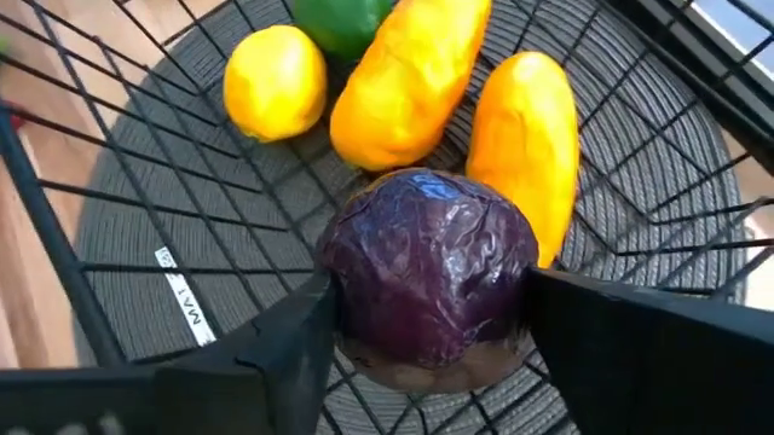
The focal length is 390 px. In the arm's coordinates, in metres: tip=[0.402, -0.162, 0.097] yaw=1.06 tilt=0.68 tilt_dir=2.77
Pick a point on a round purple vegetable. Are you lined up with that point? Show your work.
Round purple vegetable: pixel (426, 284)
Going straight down, the gripper lands at: (432, 285)
Gap right in the picture: about -0.001 m
Gap up in the picture: about -0.003 m
Picture right, in the arm's axes = (cos(yaw), sin(yaw)) = (cos(1.06), sin(1.06)) = (0.489, 0.872)
Picture up, in the arm's axes = (-sin(yaw), cos(yaw)) = (-0.872, 0.489)
Move = gap right * picture right + gap up * picture up = -0.001 * (0.489, 0.872) + (-0.003) * (-0.872, 0.489) = (0.002, -0.002) m
New position = tip + move = (0.402, -0.162) + (0.002, -0.002) = (0.404, -0.164) m
Distance to move = sqrt(0.002^2 + (-0.002)^2) = 0.003 m
Lined up (within 0.02 m)? 0.003 < 0.02, so yes
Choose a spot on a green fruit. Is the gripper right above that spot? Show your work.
Green fruit: pixel (345, 23)
Going straight down, the gripper lands at: (432, 285)
Gap right in the picture: about -0.043 m
Gap up in the picture: about 0.147 m
Picture right, in the arm's axes = (cos(yaw), sin(yaw)) = (cos(1.06), sin(1.06)) = (0.489, 0.872)
Picture up, in the arm's axes = (-sin(yaw), cos(yaw)) = (-0.872, 0.489)
Move = gap right * picture right + gap up * picture up = -0.043 * (0.489, 0.872) + 0.147 * (-0.872, 0.489) = (-0.149, 0.034) m
New position = tip + move = (0.402, -0.162) + (-0.149, 0.034) = (0.253, -0.128) m
Distance to move = sqrt((-0.149)^2 + 0.034^2) = 0.153 m
Lined up (within 0.02 m)? 0.153 >= 0.02, so no
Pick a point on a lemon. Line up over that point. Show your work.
Lemon: pixel (276, 82)
Going straight down, the gripper lands at: (432, 285)
Gap right in the picture: about -0.077 m
Gap up in the picture: about 0.111 m
Picture right, in the arm's axes = (cos(yaw), sin(yaw)) = (cos(1.06), sin(1.06)) = (0.489, 0.872)
Picture up, in the arm's axes = (-sin(yaw), cos(yaw)) = (-0.872, 0.489)
Move = gap right * picture right + gap up * picture up = -0.077 * (0.489, 0.872) + 0.111 * (-0.872, 0.489) = (-0.134, -0.013) m
New position = tip + move = (0.402, -0.162) + (-0.134, -0.013) = (0.268, -0.175) m
Distance to move = sqrt((-0.134)^2 + (-0.013)^2) = 0.135 m
Lined up before the move (within 0.02 m)? 0.135 >= 0.02, so no
